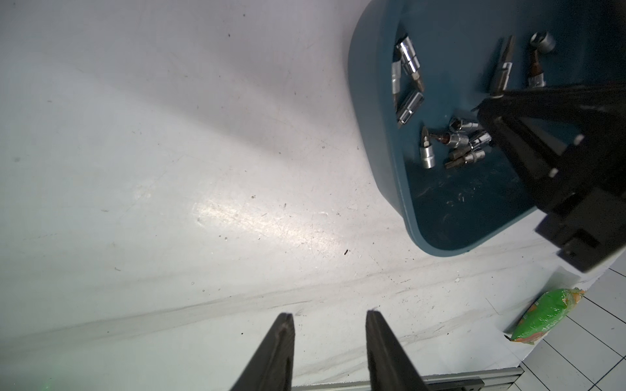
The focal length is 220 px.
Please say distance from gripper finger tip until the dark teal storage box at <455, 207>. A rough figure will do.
Approx. 6 inches
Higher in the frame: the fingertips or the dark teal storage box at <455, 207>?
The dark teal storage box at <455, 207>
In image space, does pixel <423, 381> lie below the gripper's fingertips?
Yes
